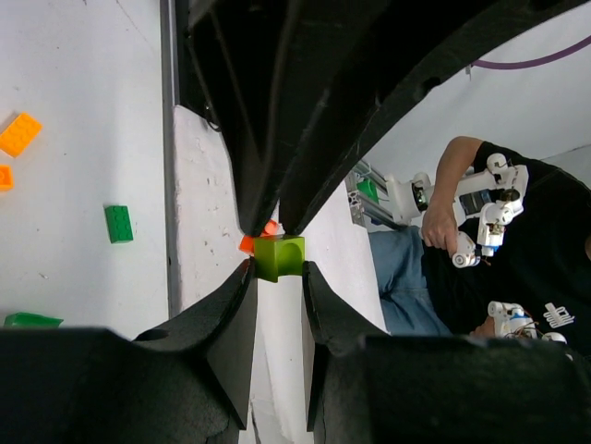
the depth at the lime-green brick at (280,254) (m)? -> I'd say 0.13 m.
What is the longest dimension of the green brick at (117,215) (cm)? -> 3 cm or so.
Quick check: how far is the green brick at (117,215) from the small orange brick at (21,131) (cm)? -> Roughly 9 cm in a straight line.
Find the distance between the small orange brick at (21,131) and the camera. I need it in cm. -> About 26 cm.
